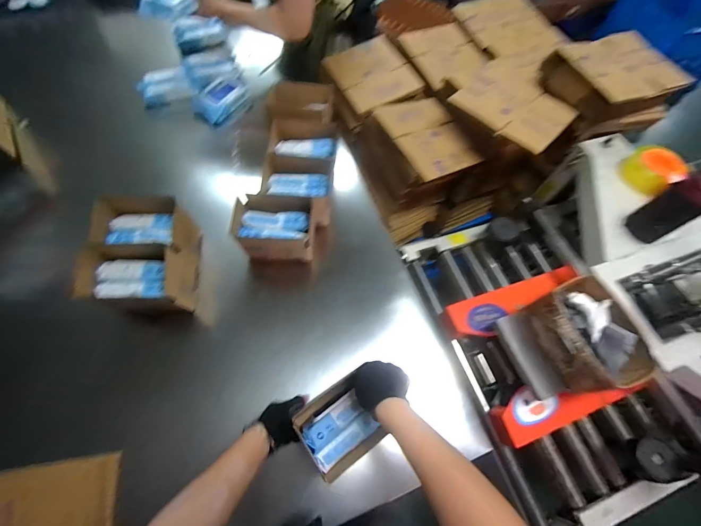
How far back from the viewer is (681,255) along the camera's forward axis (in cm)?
69.8

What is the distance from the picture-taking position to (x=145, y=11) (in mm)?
879

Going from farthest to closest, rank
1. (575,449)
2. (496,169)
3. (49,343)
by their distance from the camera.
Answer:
(496,169) > (49,343) > (575,449)

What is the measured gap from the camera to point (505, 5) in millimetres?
1166

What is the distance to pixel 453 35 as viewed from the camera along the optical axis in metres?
1.122

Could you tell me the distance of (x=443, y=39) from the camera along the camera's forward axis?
3.667 feet

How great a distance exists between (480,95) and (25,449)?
1.550 metres

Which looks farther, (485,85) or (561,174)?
(561,174)

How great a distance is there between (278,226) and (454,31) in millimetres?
961

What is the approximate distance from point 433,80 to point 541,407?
0.970 meters

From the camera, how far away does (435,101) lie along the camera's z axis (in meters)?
0.963

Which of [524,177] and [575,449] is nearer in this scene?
[575,449]

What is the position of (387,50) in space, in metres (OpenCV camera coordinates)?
(0.124, -0.700, 1.079)

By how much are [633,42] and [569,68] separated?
21.5cm

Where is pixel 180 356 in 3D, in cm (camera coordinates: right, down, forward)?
(-45.3, 25.0, 87.4)

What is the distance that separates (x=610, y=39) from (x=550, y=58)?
0.560ft

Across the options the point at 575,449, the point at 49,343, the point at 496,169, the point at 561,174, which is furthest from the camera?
the point at 496,169

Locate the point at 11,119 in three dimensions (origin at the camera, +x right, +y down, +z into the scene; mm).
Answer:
(-935, -396, 902)

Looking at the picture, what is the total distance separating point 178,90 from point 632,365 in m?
1.348

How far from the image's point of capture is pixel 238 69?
1133mm

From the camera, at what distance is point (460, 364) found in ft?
2.599

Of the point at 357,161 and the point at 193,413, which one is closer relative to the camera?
the point at 193,413

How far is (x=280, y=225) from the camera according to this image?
0.756 meters
